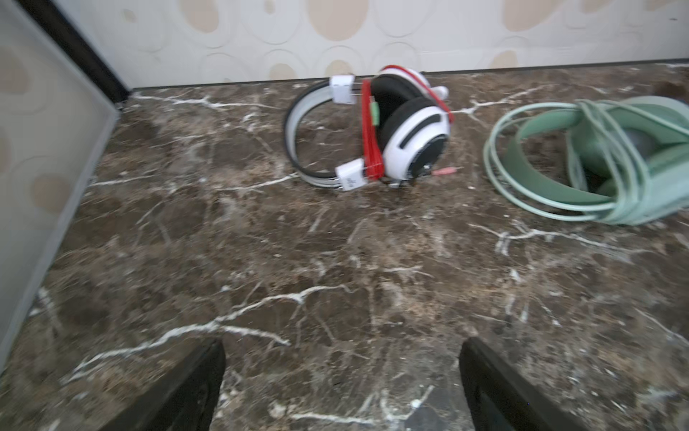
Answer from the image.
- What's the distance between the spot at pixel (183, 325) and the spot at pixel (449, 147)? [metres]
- 0.427 metres
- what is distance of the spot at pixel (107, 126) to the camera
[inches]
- 18.3 inches
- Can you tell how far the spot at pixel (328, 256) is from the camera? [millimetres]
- 307 millimetres
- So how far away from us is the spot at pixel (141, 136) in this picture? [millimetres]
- 398 millimetres
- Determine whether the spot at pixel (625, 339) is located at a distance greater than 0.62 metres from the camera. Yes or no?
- no
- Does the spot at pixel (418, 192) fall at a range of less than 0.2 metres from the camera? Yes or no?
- no
